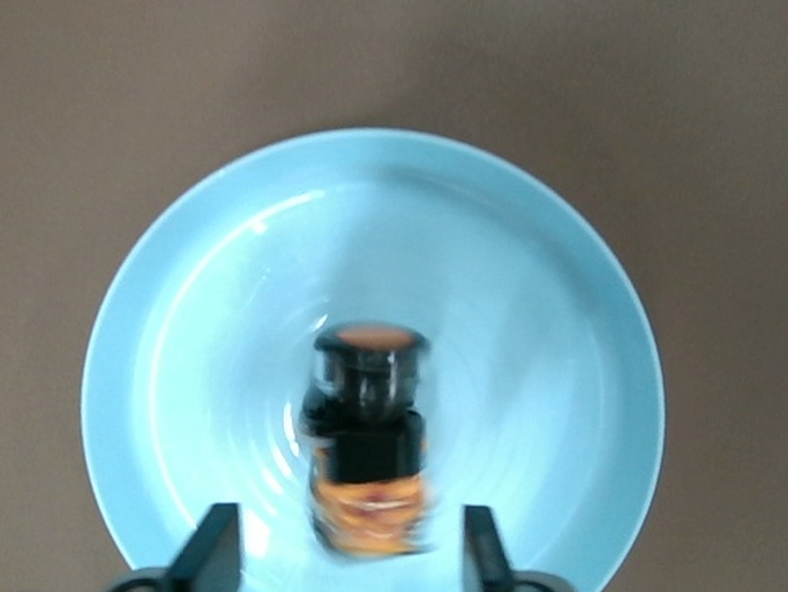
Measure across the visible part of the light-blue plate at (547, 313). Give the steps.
Real span ≈ 18.4 cm
Opposite edges: (119, 547), (619, 265)
Span in pixels = √((619 − 119)² + (547 − 265)²) = 574 px
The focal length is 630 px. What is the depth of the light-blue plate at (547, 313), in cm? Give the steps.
Depth = focal length × real span / span in pixels = 630 × 18.4 / 574 = 20.2 cm
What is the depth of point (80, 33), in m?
0.205
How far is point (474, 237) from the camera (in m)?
0.201
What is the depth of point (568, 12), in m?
0.201
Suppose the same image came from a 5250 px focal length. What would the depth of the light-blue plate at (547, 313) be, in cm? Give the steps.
Depth = focal length × real span / span in pixels = 5250 × 18.4 / 574 = 168.3 cm
